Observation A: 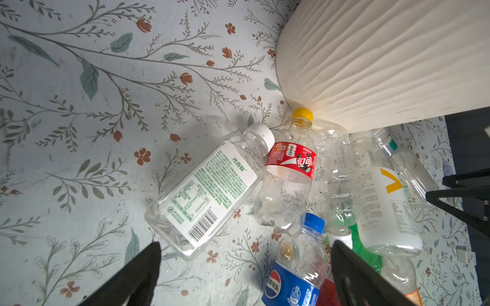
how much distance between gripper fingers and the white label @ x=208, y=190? 92 mm
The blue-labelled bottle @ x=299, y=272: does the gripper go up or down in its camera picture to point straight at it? Down
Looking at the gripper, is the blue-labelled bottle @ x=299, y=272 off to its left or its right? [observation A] Right
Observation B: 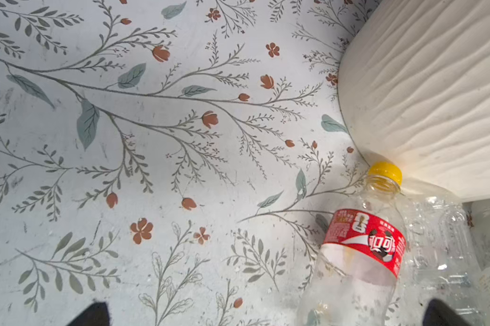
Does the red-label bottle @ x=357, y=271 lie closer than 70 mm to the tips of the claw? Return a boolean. False
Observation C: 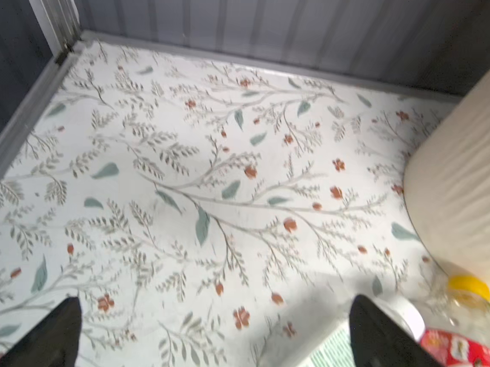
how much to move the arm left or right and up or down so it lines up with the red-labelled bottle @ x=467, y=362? Right by 191 mm, down by 142 mm
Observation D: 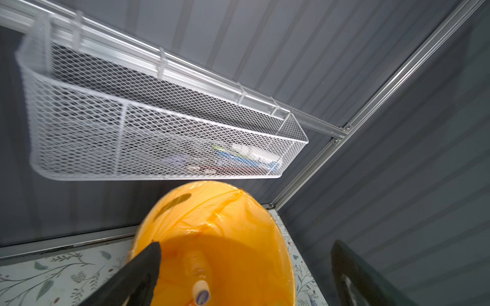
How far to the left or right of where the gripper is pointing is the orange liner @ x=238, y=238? Left by 13 mm
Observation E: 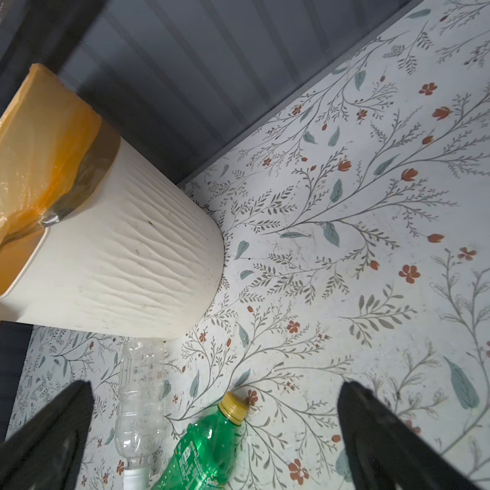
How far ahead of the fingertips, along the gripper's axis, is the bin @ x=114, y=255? 181 mm
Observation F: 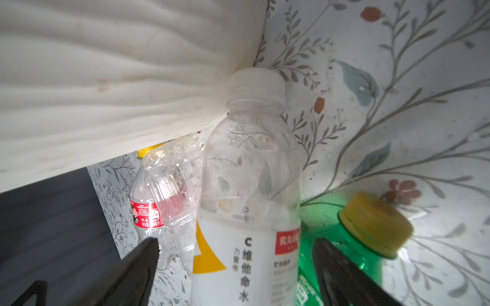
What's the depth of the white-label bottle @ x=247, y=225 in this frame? 86 mm
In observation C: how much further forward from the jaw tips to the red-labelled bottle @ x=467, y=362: 61 mm
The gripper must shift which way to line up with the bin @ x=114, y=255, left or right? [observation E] Left
